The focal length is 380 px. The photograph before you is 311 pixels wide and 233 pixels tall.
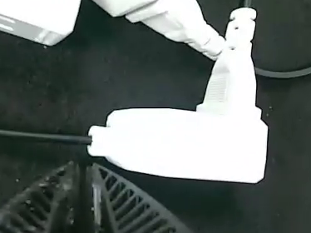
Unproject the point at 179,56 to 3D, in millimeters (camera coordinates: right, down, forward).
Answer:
(9, -23, 146)

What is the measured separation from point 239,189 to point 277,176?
19mm

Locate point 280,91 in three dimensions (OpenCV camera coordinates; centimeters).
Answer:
(5.1, -1.0, 16.3)

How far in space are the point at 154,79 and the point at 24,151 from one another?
54 mm

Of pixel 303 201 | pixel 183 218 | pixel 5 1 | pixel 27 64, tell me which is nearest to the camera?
pixel 5 1

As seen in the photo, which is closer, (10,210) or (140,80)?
(10,210)

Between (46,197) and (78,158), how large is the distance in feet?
0.09

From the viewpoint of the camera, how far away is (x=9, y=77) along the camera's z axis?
0.402 ft

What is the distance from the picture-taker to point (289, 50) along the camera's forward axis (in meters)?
0.17

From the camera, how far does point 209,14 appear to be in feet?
0.50

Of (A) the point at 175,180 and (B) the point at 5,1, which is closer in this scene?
(B) the point at 5,1

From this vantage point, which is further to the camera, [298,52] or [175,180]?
[298,52]

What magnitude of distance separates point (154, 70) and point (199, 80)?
0.02 meters

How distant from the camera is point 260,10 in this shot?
161mm

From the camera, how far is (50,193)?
0.357 ft

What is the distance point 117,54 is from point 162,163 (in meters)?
0.04

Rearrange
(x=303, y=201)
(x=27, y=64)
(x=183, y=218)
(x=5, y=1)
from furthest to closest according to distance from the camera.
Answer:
1. (x=303, y=201)
2. (x=183, y=218)
3. (x=27, y=64)
4. (x=5, y=1)

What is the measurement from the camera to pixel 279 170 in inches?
6.41

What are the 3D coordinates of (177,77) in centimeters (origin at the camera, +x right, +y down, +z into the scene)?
(0.8, -1.5, 14.6)

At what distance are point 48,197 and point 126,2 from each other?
63 millimetres

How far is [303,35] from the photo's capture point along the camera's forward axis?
169 millimetres

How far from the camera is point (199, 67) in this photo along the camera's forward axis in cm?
14.9

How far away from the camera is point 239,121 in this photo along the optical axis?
0.12m
